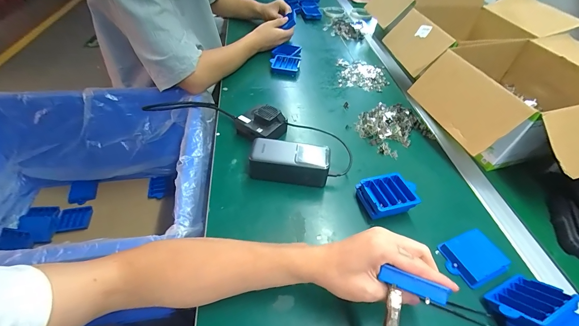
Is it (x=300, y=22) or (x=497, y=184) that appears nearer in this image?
(x=497, y=184)

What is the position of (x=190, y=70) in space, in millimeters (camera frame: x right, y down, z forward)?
(-204, -189, 557)

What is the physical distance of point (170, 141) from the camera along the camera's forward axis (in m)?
0.669

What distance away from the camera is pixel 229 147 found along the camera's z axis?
512 mm

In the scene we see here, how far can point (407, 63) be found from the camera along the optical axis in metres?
0.633

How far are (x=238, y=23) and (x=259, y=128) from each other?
0.577 metres

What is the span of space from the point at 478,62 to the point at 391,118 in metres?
0.230

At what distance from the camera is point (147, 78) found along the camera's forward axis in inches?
27.43

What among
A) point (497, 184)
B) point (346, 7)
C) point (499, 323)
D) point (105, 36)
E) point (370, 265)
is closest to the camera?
point (370, 265)

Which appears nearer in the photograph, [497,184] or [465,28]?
[497,184]

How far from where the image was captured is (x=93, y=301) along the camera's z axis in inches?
10.46

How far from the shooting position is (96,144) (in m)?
0.633

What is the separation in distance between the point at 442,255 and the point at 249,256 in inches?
10.66

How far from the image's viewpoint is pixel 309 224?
405 millimetres

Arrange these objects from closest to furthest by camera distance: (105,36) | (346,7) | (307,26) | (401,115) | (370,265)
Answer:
(370,265)
(401,115)
(105,36)
(307,26)
(346,7)

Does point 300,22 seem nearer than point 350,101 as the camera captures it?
No

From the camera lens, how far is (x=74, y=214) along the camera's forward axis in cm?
69.0

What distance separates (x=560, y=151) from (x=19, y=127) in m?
0.989

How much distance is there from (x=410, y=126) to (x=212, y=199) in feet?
1.362

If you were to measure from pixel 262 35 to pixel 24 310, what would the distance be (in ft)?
2.256

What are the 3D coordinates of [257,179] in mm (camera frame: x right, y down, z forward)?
(-54, 27, 454)

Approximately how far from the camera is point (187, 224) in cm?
39.3

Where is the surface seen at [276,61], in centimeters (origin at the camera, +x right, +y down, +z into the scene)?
(-3.4, -26.4, 70.2)
